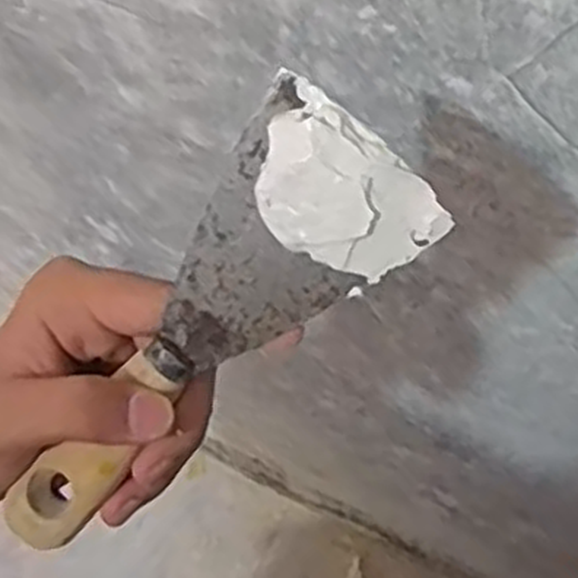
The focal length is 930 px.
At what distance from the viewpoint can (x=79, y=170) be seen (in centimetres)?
59.2

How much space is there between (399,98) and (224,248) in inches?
4.55

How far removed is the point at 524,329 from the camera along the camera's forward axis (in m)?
0.49

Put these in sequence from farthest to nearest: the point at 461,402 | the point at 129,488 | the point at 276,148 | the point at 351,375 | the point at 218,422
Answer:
1. the point at 218,422
2. the point at 351,375
3. the point at 461,402
4. the point at 129,488
5. the point at 276,148

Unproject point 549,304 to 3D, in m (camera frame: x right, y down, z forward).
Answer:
(0.129, 0.008, 0.460)

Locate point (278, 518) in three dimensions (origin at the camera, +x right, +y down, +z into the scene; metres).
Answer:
(-0.013, 0.281, 1.141)

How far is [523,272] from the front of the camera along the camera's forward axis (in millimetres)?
445

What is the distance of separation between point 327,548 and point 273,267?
88.4 cm

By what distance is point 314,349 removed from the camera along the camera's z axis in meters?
0.66

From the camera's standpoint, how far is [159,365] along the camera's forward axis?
312 mm

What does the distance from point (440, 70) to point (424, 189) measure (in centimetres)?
8.7

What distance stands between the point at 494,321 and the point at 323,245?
234 mm

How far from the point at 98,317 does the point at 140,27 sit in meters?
0.16

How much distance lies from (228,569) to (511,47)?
91.7 cm

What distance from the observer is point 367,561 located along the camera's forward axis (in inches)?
44.13

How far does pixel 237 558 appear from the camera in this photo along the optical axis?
3.695 ft

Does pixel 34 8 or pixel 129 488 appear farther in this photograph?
pixel 34 8

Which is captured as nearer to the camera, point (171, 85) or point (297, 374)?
point (171, 85)

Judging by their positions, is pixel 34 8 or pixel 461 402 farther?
pixel 461 402

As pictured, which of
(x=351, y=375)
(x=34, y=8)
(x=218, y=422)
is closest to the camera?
(x=34, y=8)

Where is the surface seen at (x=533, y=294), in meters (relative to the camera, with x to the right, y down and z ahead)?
(0.122, 0.003, 0.462)

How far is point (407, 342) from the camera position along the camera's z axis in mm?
570

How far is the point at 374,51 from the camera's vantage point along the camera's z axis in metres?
0.36
